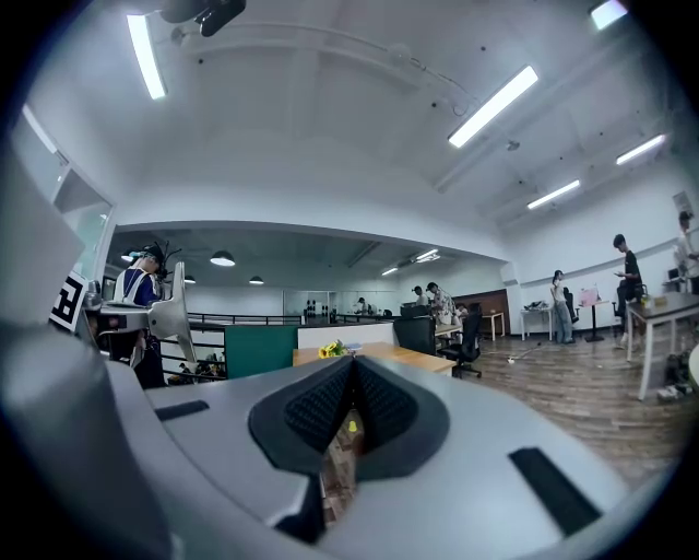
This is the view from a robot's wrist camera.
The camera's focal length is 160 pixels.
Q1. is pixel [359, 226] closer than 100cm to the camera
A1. No.

